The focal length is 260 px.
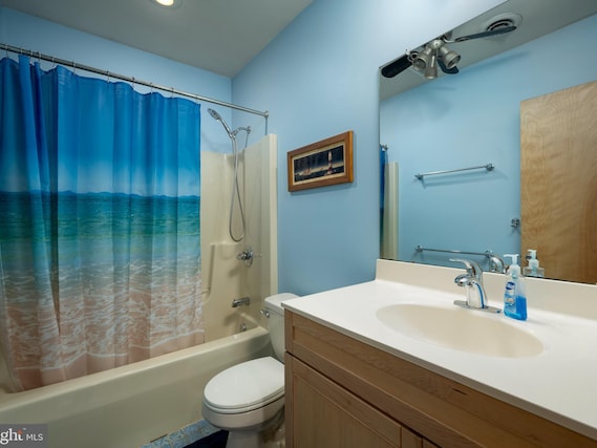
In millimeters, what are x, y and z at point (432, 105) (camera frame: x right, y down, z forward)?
(582, -511, 1096)

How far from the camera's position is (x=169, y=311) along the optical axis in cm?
170

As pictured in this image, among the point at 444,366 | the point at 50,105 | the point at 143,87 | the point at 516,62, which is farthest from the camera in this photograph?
the point at 143,87

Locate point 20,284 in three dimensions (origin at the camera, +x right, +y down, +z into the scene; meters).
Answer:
(-1.36, 0.30, 1.35)

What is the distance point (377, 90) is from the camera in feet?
4.02

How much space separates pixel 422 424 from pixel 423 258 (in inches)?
26.5

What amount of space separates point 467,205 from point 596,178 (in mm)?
347

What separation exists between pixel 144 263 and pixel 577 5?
2188 mm

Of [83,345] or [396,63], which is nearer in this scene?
[396,63]

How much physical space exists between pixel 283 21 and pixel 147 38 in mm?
1007

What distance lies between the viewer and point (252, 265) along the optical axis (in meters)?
2.14

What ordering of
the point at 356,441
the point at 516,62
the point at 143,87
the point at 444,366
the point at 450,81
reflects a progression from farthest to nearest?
the point at 143,87 → the point at 450,81 → the point at 516,62 → the point at 356,441 → the point at 444,366

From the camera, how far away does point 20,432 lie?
1176mm

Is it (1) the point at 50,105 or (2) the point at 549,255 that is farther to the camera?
(1) the point at 50,105

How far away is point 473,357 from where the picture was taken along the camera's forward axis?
55 centimetres

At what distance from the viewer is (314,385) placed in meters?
0.86

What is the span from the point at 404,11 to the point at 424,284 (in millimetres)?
1189

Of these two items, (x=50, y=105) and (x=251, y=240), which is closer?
(x=50, y=105)

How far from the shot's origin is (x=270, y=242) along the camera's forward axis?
6.23ft

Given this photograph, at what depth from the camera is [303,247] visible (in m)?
1.67

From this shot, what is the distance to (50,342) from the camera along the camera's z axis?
1.39 meters

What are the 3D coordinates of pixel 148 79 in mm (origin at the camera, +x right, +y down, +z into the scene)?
(-1163, -1130, 2095)

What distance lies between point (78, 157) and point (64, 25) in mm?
1090
